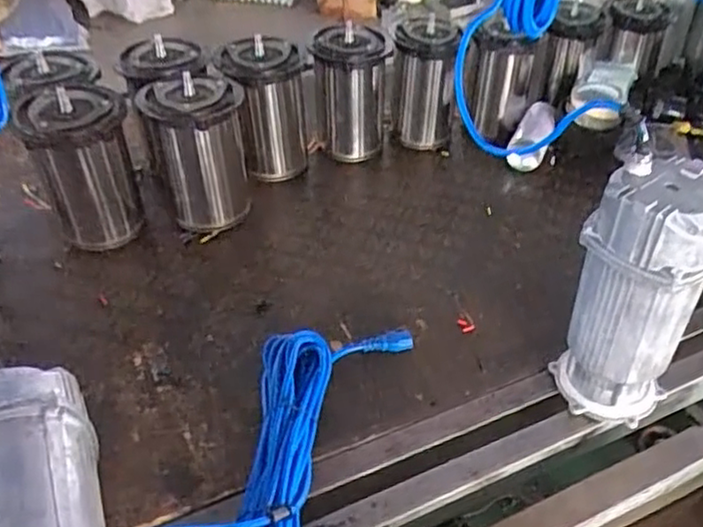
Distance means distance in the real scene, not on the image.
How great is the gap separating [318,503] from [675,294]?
431mm

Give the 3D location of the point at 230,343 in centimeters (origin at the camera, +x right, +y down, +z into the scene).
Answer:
(-15.6, 10.5, 91.2)

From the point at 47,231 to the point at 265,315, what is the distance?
1.284 feet

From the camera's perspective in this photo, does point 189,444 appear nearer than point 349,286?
Yes

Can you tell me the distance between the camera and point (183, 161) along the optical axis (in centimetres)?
104.7

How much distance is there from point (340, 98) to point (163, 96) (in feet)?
0.967

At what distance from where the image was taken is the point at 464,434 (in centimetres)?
79.0

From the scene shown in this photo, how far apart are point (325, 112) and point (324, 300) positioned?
42.0 cm

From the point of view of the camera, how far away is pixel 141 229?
3.641ft

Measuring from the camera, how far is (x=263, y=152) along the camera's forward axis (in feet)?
3.960

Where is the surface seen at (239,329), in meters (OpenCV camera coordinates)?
(-0.148, 0.089, 0.936)

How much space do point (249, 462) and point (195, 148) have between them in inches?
18.39

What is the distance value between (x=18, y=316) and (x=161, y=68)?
0.411m

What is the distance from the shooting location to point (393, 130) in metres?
1.293

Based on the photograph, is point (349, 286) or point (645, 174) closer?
point (645, 174)

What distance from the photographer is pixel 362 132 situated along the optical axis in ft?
4.027

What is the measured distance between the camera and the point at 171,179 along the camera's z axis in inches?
42.41

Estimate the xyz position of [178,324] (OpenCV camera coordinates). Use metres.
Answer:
(-0.231, 0.082, 0.949)

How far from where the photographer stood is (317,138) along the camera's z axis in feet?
4.240

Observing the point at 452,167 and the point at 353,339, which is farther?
the point at 452,167

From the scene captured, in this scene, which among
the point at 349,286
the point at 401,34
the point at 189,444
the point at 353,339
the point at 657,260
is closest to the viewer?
the point at 657,260

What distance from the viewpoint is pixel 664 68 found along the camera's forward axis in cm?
142.9

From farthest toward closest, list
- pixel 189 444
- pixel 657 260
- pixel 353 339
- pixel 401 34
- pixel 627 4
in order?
pixel 627 4 → pixel 401 34 → pixel 353 339 → pixel 189 444 → pixel 657 260
